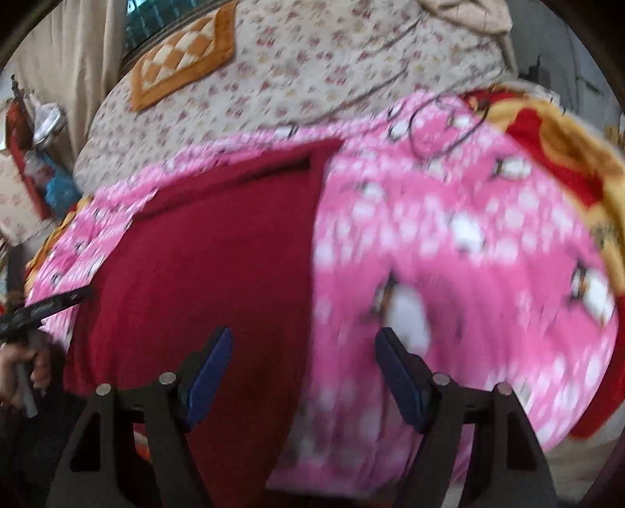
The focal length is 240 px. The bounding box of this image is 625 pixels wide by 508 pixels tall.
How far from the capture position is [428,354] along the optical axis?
4.30 inches

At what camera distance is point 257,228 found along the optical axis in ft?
0.73

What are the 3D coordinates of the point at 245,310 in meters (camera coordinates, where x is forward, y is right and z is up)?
(0.163, -0.040, -0.030)

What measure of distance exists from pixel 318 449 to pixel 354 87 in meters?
0.59

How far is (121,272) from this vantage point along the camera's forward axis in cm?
25.7

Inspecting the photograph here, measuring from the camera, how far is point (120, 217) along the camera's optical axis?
0.54 metres

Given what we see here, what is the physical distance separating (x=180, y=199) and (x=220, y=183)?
0.09m

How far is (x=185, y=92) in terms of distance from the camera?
1.610 ft

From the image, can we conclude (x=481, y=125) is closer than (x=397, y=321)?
No

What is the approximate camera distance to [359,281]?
0.15 m

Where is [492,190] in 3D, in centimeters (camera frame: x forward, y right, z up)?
(16.3, 17.8, 7.2)

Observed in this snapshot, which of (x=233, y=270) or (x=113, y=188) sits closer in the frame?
(x=233, y=270)

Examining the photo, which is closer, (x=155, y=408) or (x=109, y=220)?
(x=155, y=408)

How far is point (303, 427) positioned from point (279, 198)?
0.709 feet

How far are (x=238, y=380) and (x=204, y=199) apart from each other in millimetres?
283

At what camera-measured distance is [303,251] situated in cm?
17.8

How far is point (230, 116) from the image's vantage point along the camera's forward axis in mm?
494

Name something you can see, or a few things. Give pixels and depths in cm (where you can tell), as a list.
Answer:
- garment (203,273): 20.3 cm
- orange checked cushion (183,54)
